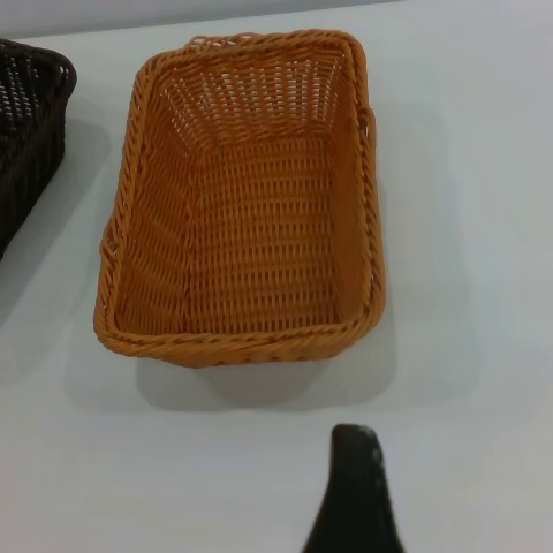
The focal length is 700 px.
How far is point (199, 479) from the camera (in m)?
0.50
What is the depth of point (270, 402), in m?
0.53
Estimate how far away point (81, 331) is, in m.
0.58
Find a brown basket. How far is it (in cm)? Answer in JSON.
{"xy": [242, 247], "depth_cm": 59.2}
